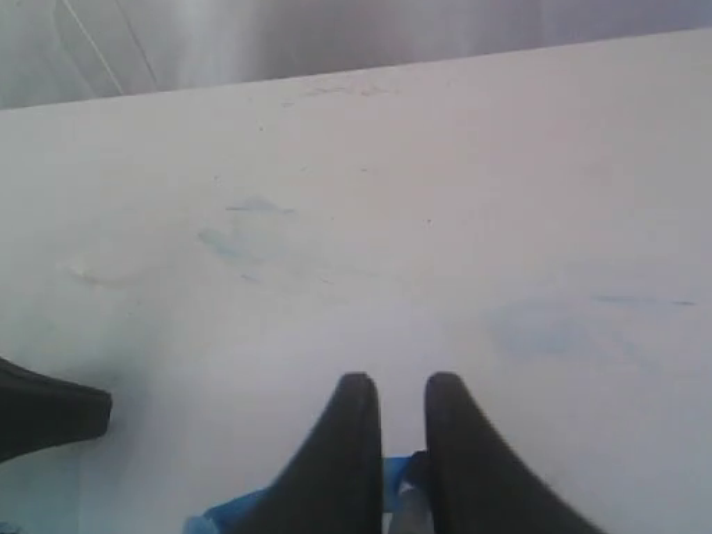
Looking at this photo, would you say the spot at pixel (526,409) is nearer to the camera than the spot at pixel (132,117)? Answer: yes
The spot at pixel (281,402) closer than 0.95m to the lens? Answer: yes
What's the depth of the spot at pixel (569,483) in this frame? A rough figure will do. Tell me briefly. Answer: I'd estimate 0.31m.
